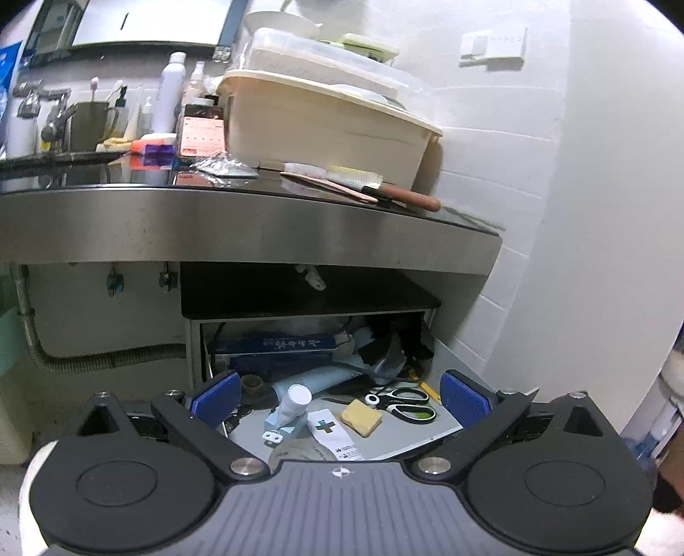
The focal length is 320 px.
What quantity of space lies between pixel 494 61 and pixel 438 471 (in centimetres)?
71.4

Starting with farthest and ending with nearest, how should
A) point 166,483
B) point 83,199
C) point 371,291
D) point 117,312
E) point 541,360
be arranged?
point 117,312, point 371,291, point 541,360, point 83,199, point 166,483

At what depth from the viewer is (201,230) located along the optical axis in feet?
0.93

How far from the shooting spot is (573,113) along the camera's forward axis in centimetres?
34.6

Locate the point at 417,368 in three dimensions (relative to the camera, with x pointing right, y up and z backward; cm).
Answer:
(14.7, -13.5, -60.8)

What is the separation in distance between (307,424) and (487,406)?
1.288 ft

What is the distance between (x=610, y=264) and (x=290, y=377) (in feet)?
1.71

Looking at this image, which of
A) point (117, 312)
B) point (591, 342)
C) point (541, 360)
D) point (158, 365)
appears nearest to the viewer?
point (591, 342)

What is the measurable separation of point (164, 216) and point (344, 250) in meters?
0.20

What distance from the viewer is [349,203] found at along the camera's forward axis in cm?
34.7

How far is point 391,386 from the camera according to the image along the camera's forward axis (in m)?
0.56

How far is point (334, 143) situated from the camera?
1.701 ft

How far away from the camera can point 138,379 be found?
0.86 m

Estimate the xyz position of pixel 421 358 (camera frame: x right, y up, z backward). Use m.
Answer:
(0.143, -0.108, -0.565)

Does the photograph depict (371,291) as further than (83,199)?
Yes

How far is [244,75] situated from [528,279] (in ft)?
1.83

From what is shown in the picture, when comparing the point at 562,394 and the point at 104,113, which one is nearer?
the point at 562,394

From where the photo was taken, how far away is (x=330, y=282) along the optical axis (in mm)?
572

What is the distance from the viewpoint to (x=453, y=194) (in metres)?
0.60

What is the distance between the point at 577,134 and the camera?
350 mm

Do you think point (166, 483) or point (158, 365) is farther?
point (158, 365)

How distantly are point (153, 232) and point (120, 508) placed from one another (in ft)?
0.92

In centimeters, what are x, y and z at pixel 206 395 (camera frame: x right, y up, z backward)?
(-5.1, -3.6, -10.8)
